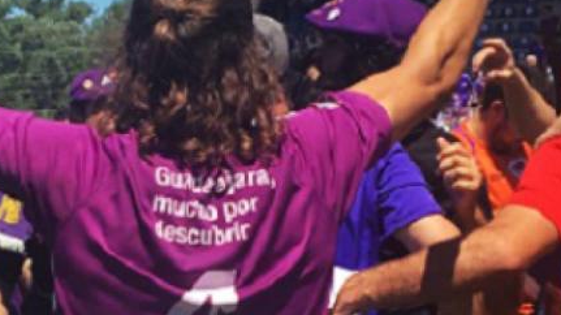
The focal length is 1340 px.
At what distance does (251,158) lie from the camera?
2.40 m

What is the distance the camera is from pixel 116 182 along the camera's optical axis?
2347mm

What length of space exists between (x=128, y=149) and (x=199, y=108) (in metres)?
0.15

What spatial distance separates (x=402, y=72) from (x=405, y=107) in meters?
0.07

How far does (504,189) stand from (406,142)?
999 mm

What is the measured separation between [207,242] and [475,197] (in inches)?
40.1

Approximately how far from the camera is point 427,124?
4178 millimetres

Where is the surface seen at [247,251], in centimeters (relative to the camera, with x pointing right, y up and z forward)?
(-6, -17, 236)

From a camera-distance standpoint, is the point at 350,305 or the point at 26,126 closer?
the point at 26,126

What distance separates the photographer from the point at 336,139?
2484 millimetres

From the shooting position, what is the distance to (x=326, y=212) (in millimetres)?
2468

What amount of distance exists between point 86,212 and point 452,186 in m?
1.03

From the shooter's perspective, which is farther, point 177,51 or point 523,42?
point 523,42

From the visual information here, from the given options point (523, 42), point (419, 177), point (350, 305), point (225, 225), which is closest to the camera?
point (225, 225)

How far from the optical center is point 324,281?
2.50 meters

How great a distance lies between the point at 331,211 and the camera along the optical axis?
8.14 ft

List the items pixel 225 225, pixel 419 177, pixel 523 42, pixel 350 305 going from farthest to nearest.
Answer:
pixel 523 42, pixel 419 177, pixel 350 305, pixel 225 225

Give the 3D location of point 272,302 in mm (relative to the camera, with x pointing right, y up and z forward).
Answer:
(-14, -260, 2403)

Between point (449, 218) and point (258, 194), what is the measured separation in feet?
5.55

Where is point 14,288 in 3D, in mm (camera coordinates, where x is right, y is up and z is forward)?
(-903, -445, 4540)

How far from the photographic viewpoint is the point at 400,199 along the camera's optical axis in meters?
3.35

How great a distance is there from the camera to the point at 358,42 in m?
3.78

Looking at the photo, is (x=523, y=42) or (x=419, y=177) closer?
(x=419, y=177)
